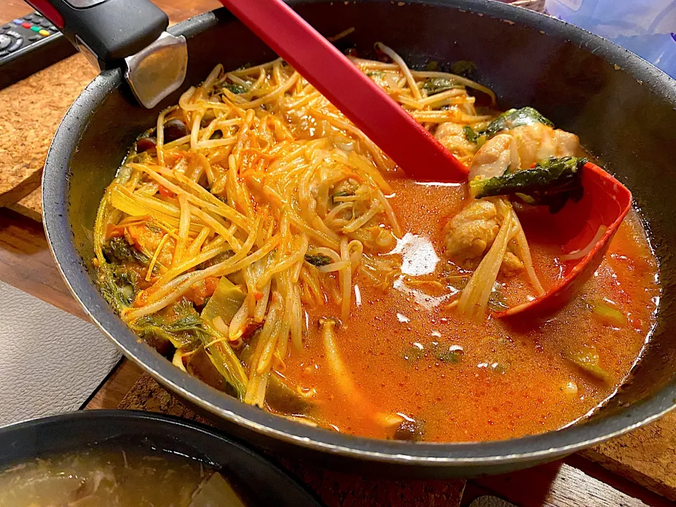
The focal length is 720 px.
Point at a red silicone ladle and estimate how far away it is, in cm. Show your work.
Location: (580, 235)
Endpoints: (541, 311), (612, 177)
Apparent size = √((612 − 541)² + (311 − 177)²) = 152 px
Real size ≈ 6.8 cm
Distance = focal length × real size / apparent size = 720 × 6.8 / 152 = 32.2 cm
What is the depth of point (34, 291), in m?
0.351
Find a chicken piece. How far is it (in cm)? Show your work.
Location: (523, 150)
Endpoints: (472, 163), (577, 136)
Apparent size = √((577 − 472)² + (163 − 136)²) = 108 px
Real size ≈ 5.1 cm
Distance = focal length × real size / apparent size = 720 × 5.1 / 108 = 34.0 cm
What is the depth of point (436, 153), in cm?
35.0
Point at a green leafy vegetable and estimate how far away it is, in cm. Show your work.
Location: (192, 339)
Endpoints: (148, 315), (246, 374)
Apparent size = √((246 − 148)² + (374 − 315)²) = 114 px
Real size ≈ 4.4 cm
Distance = focal length × real size / apparent size = 720 × 4.4 / 114 = 27.8 cm
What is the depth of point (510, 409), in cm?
28.6
